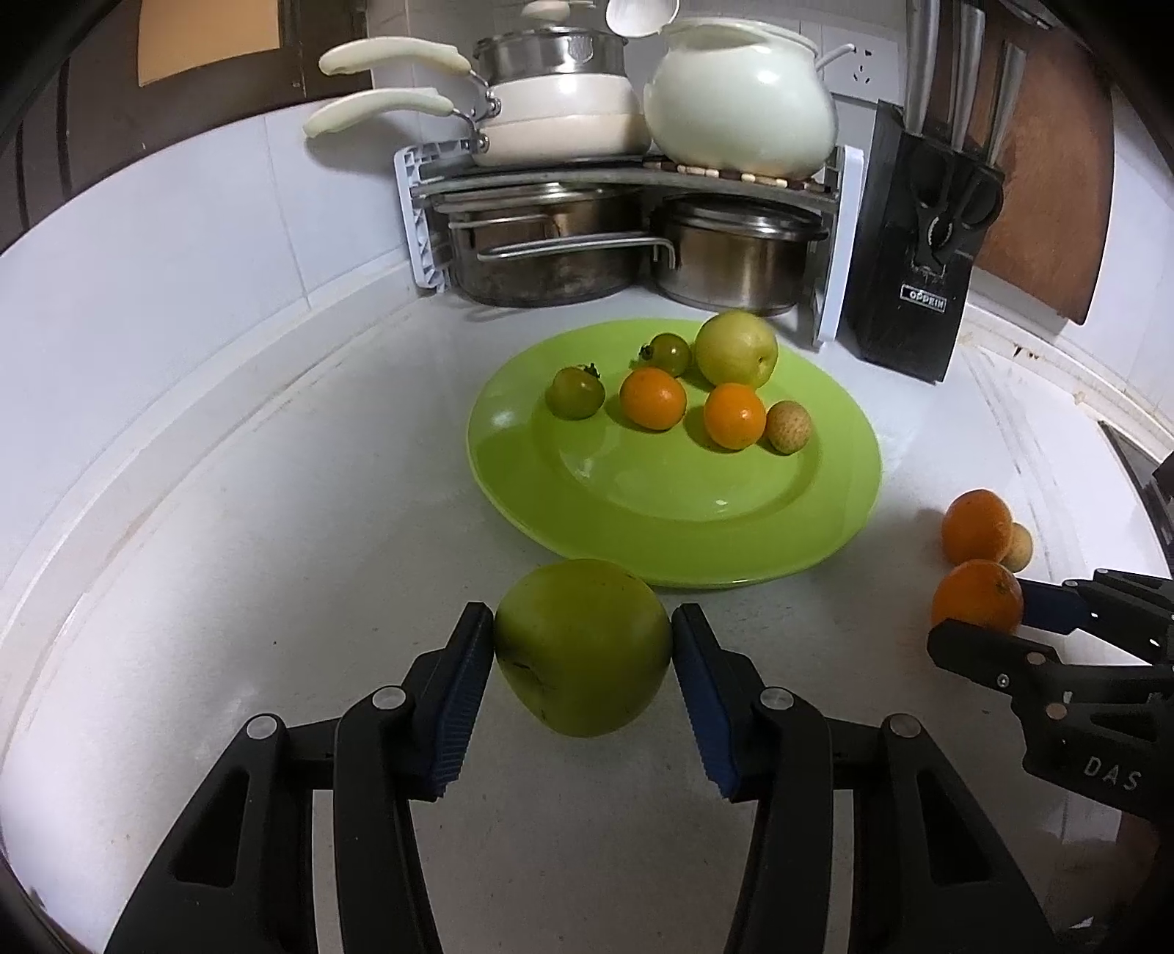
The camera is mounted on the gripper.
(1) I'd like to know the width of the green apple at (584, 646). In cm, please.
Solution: Approximately 4.5 cm.
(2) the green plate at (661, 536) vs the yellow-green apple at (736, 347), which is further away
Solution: The yellow-green apple is deeper.
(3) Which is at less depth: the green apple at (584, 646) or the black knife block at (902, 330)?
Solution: The green apple is nearer.
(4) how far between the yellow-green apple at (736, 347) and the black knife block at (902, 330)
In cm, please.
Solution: Roughly 18.0 cm.
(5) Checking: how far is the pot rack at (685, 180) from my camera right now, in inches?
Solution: It's 10.2 in away.
